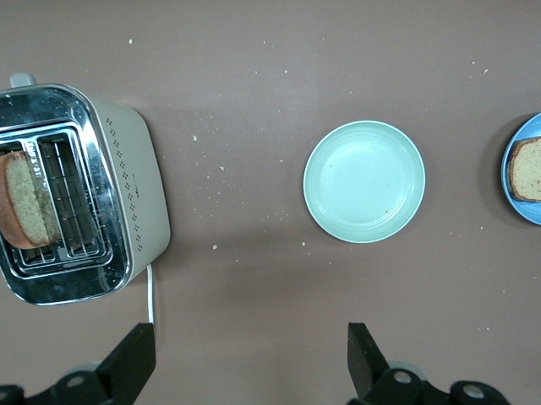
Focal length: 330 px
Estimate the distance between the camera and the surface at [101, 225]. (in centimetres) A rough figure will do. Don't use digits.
Thirty-seven centimetres
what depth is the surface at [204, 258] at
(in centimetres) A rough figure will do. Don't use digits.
Fifty-six centimetres
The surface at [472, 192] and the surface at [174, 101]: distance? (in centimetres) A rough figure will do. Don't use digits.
Fifty-two centimetres
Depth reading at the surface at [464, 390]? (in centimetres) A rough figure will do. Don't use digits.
Ten centimetres
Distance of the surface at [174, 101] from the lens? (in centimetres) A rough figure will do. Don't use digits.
Fifty-three centimetres
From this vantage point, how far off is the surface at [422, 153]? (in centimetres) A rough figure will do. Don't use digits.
Fifty-five centimetres
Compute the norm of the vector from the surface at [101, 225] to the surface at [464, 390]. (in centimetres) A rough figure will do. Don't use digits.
Thirty-seven centimetres
